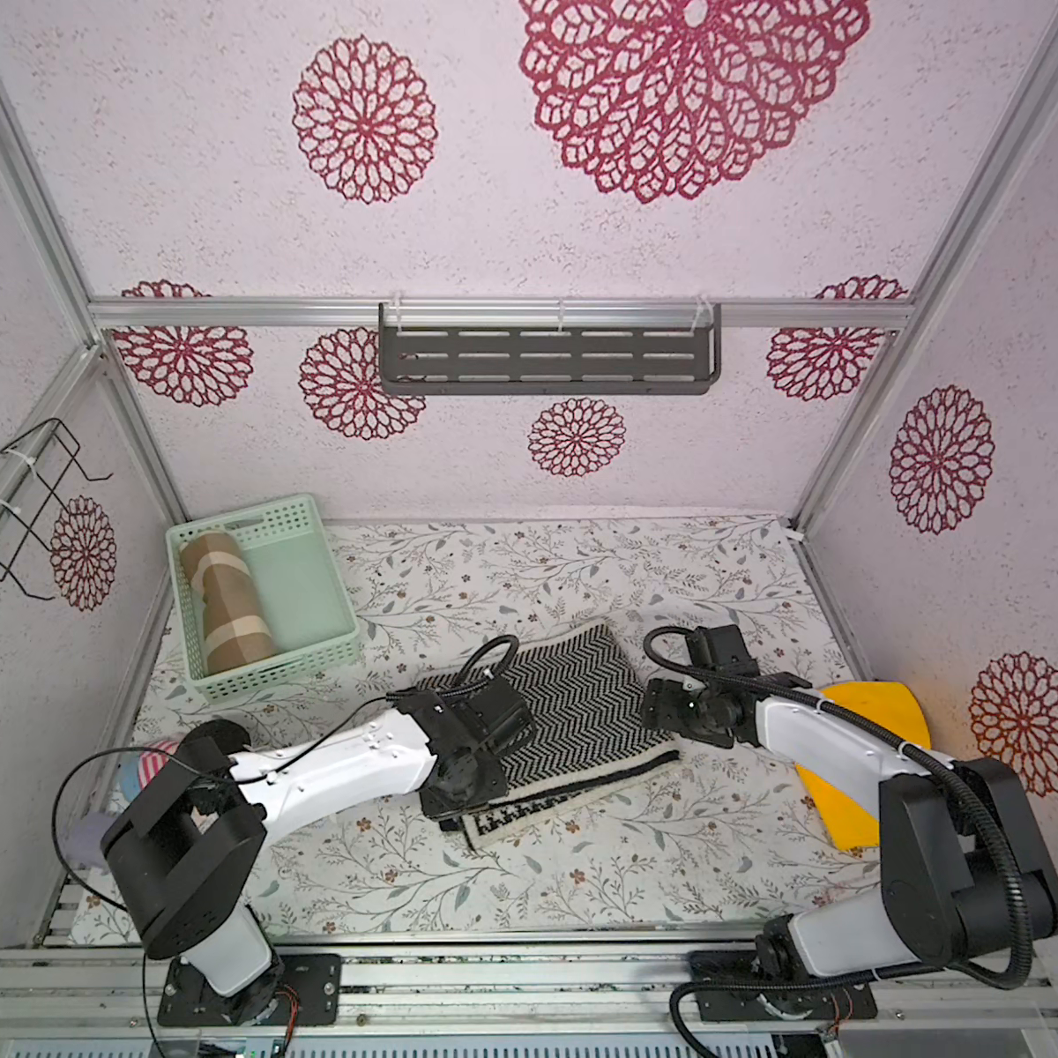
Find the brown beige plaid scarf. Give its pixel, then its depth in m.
(236, 629), 1.003 m
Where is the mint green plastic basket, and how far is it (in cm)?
(259, 598), 116.0 cm
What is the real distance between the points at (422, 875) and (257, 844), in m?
0.455
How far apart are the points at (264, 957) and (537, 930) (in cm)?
33.9
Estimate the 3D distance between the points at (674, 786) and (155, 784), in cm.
69.6
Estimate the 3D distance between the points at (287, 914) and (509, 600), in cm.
57.7
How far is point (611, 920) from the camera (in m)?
0.808
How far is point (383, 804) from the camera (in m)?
0.901
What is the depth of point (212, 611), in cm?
104.5
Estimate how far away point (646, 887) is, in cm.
83.3
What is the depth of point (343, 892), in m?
0.827
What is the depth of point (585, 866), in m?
0.848
